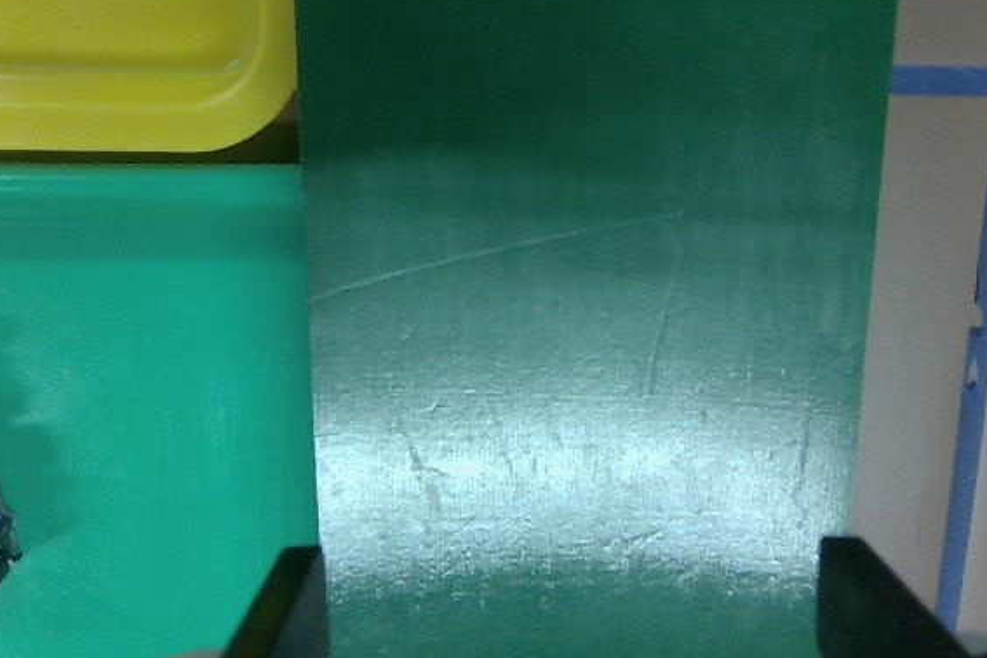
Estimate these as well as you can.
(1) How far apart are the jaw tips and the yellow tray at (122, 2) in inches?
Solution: 8.7 inches.
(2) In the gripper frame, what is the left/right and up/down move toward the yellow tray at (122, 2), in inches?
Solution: Left 5.3 inches / up 5.2 inches.
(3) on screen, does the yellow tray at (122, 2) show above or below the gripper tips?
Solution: Above.
